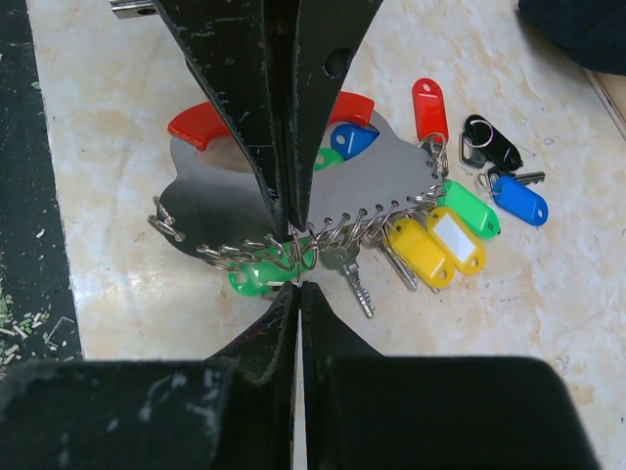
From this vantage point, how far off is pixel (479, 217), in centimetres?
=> 23.9 centimetres
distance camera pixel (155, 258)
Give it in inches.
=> 7.1 inches
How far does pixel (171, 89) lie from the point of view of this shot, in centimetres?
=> 19.6 centimetres
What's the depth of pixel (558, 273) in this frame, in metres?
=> 0.259 metres
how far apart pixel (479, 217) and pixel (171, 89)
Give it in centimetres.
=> 19.3 centimetres
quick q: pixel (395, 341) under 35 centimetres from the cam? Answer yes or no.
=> Yes
